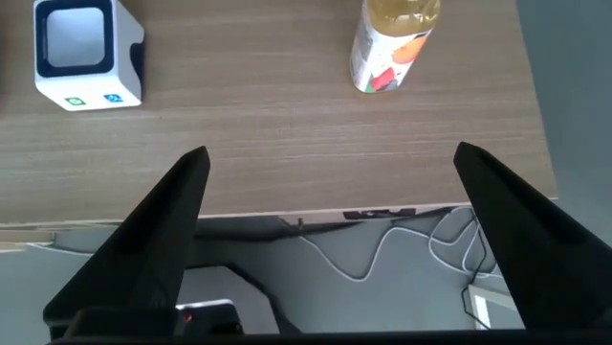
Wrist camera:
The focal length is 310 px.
Tell me the distance from the camera to the point at [85, 194]. Answer: Approximately 38.4cm
Of the point at [86, 126] and the point at [141, 213], is the latter farther from the camera? Answer: No
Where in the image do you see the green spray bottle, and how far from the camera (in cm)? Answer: Not in view
Give a pixel on the bottle, and its distance along the optical axis in cm. Answer: [392, 43], 30.5cm
What's the distance to the scanner from the camera position? Answer: Approximately 35.9cm
